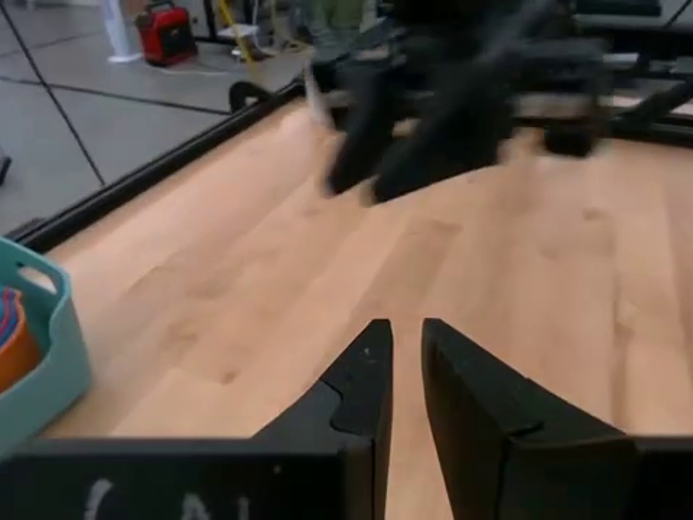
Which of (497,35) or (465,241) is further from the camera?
(465,241)

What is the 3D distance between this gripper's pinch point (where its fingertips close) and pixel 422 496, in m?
0.183

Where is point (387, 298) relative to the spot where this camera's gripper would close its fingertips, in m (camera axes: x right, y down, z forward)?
(0.020, 0.011, 0.276)

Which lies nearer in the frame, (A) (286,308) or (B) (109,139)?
(A) (286,308)

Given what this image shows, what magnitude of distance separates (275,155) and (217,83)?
3528 millimetres

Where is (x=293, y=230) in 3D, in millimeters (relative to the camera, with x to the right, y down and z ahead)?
(-52, -29, 472)

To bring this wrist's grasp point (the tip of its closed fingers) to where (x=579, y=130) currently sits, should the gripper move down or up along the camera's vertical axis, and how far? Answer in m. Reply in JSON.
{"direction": "up", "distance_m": 0.084}

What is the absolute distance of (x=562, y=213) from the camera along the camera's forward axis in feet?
1.556

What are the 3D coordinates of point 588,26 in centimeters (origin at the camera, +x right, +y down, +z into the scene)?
(48.7, -46.9, 92.1)

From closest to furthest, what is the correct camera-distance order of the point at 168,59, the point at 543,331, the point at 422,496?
the point at 422,496 → the point at 543,331 → the point at 168,59

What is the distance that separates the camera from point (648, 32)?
87.5cm

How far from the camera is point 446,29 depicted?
0.825 ft

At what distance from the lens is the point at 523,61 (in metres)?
0.223

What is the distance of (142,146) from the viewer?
282.7 cm

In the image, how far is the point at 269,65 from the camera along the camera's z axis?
394.7 centimetres

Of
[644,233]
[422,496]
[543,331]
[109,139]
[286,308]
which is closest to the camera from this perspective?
[422,496]

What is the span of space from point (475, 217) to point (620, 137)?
298mm

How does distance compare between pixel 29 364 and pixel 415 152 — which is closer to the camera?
pixel 415 152

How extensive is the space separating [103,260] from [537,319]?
38.9 cm

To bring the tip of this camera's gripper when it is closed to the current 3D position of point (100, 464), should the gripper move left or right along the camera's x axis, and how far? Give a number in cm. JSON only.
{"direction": "left", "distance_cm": 3.3}

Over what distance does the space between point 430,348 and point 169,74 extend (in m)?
4.497

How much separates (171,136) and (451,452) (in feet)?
10.374

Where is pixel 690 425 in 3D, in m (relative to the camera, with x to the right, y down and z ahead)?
(0.212, 0.102, 0.276)

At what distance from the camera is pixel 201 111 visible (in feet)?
10.771

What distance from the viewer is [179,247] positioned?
0.457 metres

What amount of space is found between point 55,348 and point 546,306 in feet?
1.130

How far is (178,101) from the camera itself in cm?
343.7
